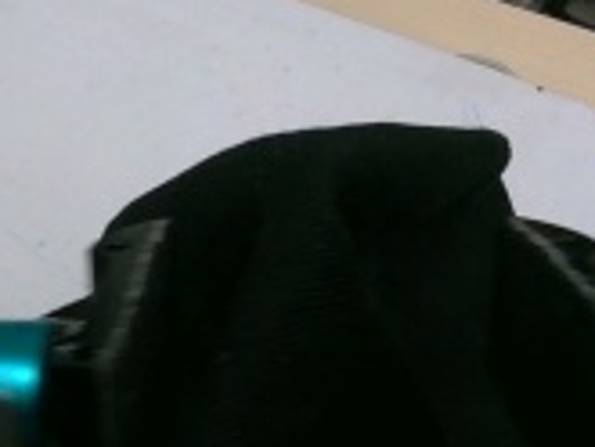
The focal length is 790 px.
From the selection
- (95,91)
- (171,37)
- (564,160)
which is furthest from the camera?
(171,37)

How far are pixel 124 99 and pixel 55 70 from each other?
46 mm

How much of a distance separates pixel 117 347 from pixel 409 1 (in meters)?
0.39

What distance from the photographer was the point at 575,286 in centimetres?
9.0

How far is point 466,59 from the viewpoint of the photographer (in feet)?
1.25

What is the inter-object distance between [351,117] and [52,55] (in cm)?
15.9

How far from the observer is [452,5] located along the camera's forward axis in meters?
0.43

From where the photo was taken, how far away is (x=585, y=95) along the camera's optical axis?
357 mm

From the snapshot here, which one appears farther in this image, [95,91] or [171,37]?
[171,37]

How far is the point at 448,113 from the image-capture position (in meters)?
0.35

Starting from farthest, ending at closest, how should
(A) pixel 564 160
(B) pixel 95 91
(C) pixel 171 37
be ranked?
(C) pixel 171 37 → (B) pixel 95 91 → (A) pixel 564 160

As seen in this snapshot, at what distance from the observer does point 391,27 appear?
41.6 centimetres

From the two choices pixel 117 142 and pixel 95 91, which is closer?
pixel 117 142

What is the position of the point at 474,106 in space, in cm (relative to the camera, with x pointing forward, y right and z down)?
(34.9, 7.7, -5.1)

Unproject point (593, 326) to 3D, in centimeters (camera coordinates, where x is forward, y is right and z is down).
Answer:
(8.5, 3.1, 1.1)

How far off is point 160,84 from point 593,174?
195 millimetres

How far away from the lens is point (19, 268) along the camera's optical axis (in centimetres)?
28.9

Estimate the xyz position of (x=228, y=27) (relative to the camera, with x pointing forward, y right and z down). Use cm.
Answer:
(40.4, -3.5, -10.0)

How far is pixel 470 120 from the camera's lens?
1.122ft

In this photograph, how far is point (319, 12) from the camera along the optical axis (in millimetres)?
409

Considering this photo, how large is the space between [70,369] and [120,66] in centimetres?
32.8

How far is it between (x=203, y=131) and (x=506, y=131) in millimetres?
129

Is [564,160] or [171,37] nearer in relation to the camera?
[564,160]
